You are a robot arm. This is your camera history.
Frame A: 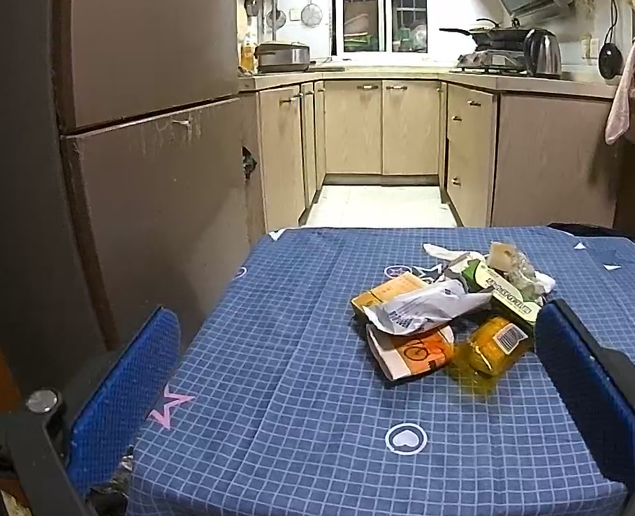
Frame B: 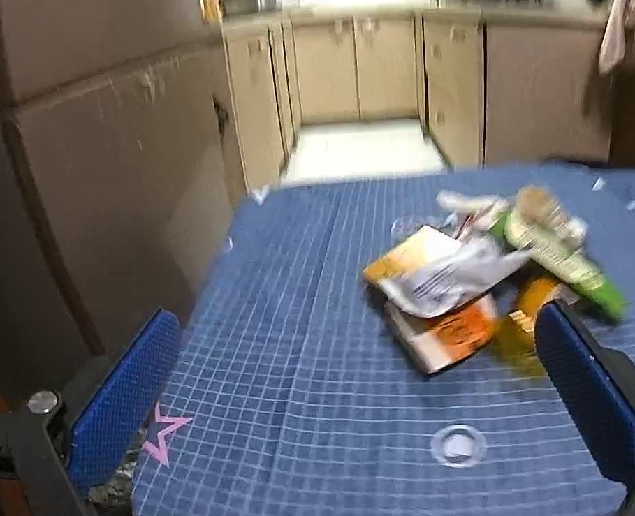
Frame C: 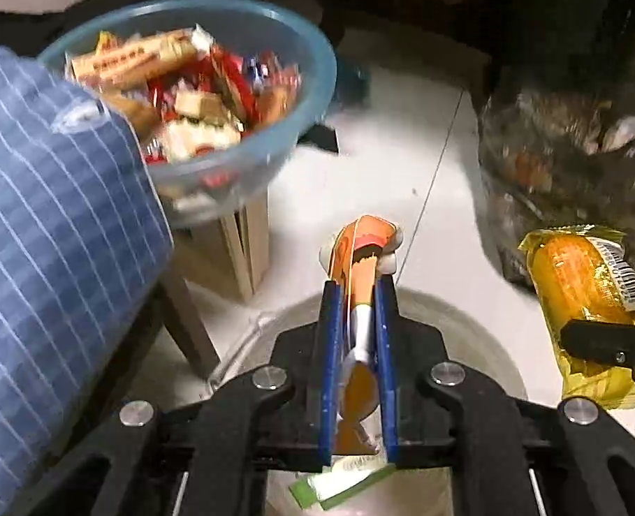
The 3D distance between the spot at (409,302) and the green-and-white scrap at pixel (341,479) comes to 23.6 centimeters.
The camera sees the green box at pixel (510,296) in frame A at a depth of 45.2 centimeters.
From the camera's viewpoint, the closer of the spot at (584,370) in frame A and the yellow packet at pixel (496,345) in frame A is the spot at (584,370) in frame A.
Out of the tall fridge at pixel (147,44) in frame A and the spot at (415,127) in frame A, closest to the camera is the tall fridge at pixel (147,44) in frame A.
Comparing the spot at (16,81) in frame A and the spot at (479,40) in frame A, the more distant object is the spot at (479,40) in frame A.
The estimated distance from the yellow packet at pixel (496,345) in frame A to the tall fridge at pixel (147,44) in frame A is 64.5 centimeters.
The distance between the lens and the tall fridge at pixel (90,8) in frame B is 43.5 centimeters.
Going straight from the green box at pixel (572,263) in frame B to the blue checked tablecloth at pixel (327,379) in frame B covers 25.7 centimeters.
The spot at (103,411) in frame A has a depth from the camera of 8.3 centimeters.
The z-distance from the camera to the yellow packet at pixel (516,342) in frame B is 33.6 centimeters.
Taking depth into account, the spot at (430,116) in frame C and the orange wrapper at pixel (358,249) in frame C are 93.5 centimeters apart.
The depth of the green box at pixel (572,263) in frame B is 36.6 centimeters.
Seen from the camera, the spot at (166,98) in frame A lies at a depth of 67.1 centimeters.
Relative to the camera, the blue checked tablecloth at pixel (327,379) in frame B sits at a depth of 35.6 centimeters.
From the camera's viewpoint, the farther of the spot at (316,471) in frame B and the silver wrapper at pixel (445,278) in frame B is the silver wrapper at pixel (445,278) in frame B.
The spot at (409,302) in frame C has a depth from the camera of 40.3 centimeters.
